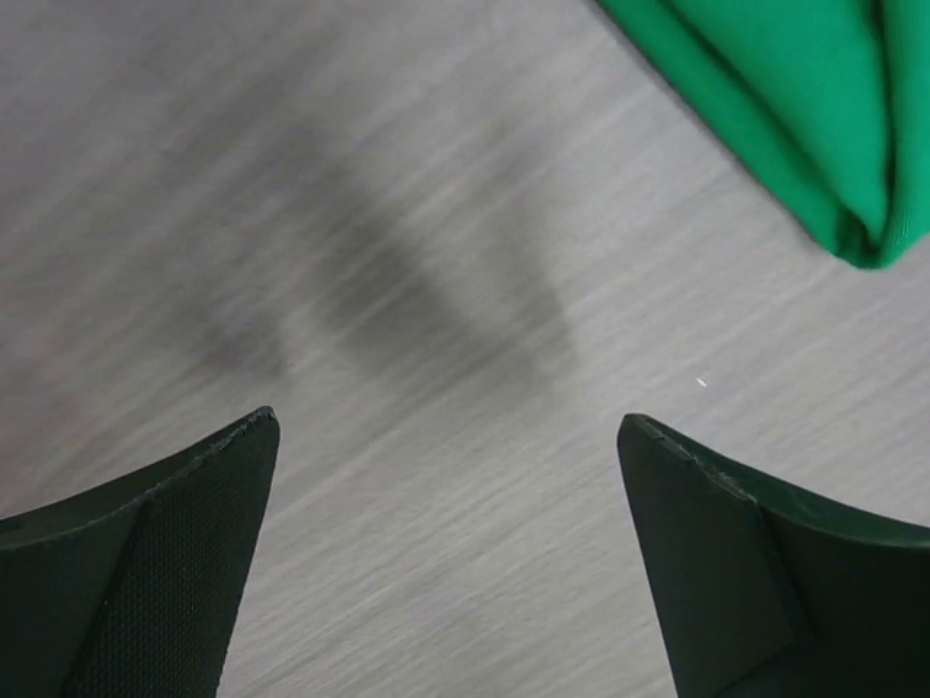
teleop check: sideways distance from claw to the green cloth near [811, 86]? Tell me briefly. 0.084 metres right.
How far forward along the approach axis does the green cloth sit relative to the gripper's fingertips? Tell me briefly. About 0.049 metres, forward only.
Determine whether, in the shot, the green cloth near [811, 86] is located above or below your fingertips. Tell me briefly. The green cloth near [811, 86] appears above the fingertips in the shot.
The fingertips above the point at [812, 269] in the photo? No.
